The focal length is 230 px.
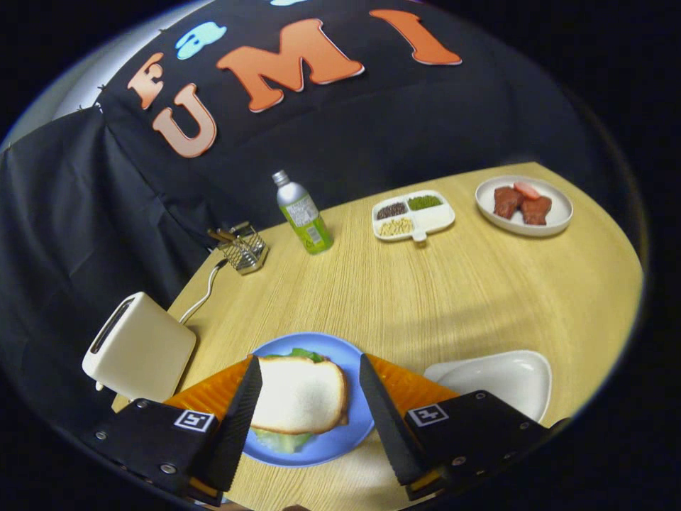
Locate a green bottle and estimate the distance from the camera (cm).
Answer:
[303, 213], 41.8 cm

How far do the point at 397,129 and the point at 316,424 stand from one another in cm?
69.3

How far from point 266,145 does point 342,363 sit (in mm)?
698

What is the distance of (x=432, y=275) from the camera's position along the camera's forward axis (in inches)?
12.30

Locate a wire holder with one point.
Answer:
(242, 247)

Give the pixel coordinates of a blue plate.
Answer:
(344, 440)

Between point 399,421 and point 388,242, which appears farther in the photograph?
point 388,242

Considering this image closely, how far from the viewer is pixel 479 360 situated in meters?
0.18

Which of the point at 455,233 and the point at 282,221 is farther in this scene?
the point at 282,221

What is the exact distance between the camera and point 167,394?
23.7cm

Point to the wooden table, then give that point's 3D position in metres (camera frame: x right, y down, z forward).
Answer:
(450, 298), at (0.142, 0.060, 0.268)

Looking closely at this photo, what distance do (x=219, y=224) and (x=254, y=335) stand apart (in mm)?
841

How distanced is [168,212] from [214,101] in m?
0.66

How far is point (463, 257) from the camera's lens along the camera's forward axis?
312 mm

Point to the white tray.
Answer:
[504, 380]

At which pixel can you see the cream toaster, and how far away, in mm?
(138, 349), 230 mm

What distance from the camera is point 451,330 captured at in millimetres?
232

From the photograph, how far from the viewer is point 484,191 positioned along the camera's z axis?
0.38 m

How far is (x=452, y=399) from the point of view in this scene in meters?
0.07

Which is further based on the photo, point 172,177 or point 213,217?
point 213,217

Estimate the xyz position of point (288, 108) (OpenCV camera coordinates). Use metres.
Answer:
(-0.127, -0.477, 0.521)

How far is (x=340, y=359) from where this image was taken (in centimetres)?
23.8

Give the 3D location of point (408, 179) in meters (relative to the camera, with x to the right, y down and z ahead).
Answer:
(0.202, -0.250, 0.620)
